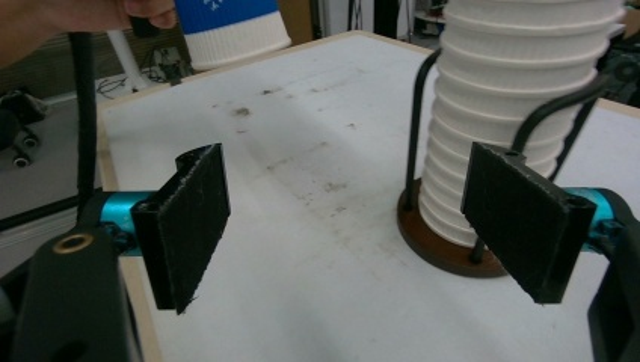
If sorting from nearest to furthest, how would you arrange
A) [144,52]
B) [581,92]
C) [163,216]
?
1. [163,216]
2. [581,92]
3. [144,52]

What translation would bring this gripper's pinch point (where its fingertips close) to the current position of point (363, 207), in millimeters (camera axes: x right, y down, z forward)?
(29, 17, 174)

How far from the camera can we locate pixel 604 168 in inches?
11.83

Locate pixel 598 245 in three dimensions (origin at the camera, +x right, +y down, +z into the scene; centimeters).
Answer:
(6.3, 1.5, 7.4)

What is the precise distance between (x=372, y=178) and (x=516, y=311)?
158 mm

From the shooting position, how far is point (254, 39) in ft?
0.716

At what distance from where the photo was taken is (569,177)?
0.967 ft

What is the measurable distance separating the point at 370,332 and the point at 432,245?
0.077 meters

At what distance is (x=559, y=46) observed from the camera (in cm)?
14.3

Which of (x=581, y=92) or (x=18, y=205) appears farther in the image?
(x=18, y=205)

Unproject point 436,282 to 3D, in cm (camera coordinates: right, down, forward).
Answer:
(8.0, 7.0, 22.3)

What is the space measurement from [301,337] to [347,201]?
0.414ft

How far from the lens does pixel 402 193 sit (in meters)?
0.276

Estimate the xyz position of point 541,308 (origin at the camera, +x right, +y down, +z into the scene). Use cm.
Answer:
(13.8, 8.0, 20.3)

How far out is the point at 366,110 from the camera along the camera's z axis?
16.74 inches

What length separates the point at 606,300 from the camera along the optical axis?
66mm

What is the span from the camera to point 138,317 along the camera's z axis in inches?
8.69

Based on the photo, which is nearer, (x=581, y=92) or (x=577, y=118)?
(x=581, y=92)

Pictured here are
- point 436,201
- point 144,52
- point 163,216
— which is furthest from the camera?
point 144,52

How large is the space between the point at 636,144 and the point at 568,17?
284 millimetres

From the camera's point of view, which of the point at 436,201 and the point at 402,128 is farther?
the point at 402,128

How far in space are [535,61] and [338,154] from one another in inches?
8.68

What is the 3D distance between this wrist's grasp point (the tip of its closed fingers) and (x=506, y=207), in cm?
4.8

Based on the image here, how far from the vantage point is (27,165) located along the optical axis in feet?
5.701

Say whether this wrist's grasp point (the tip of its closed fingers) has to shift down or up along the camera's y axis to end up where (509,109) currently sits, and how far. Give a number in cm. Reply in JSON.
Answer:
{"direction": "up", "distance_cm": 4.2}

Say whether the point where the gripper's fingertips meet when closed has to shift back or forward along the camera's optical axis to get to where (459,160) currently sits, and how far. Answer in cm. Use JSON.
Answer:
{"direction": "forward", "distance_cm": 8.3}

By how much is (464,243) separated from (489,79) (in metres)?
0.117
